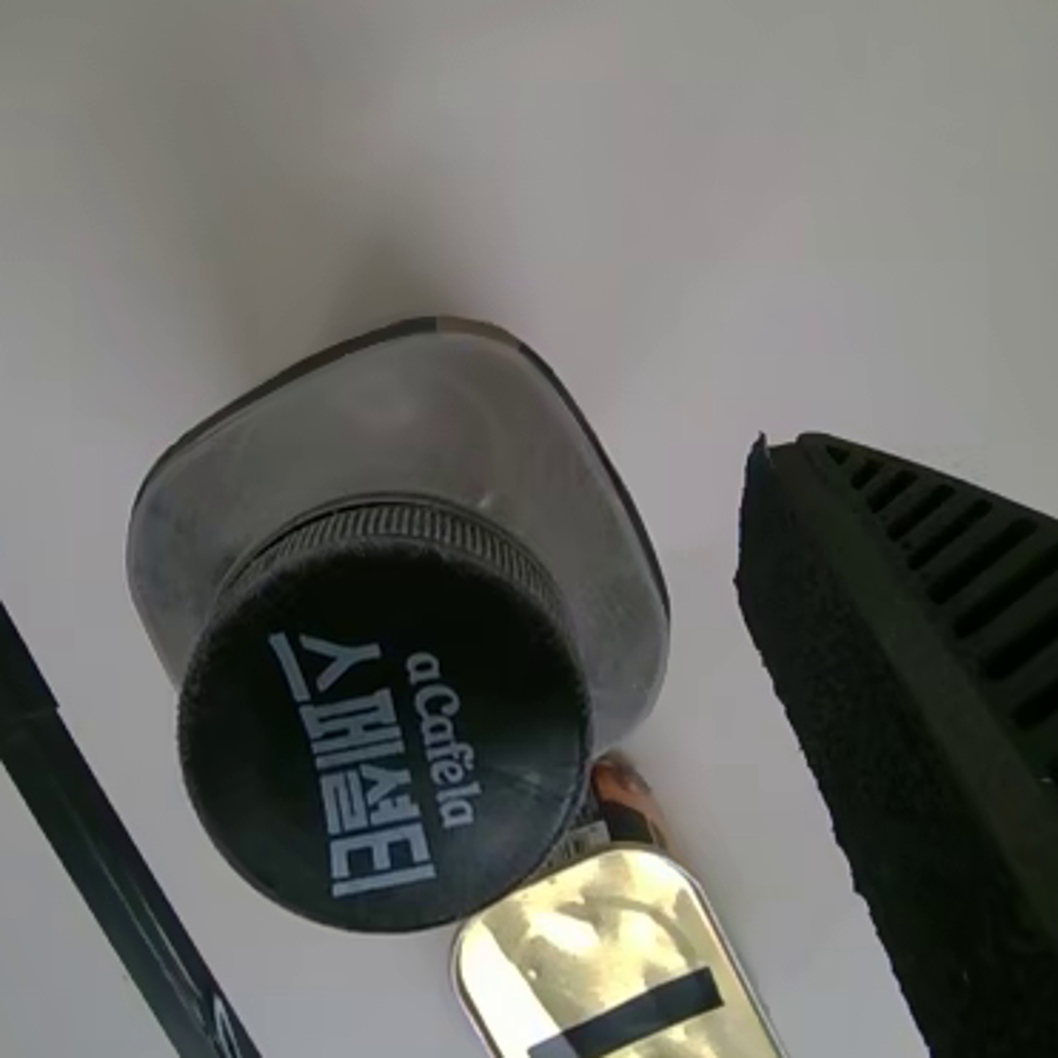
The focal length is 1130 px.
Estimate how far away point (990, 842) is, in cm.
6.5
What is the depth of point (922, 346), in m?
0.266
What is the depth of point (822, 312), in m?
0.265
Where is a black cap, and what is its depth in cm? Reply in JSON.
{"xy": [386, 711], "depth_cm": 10.4}
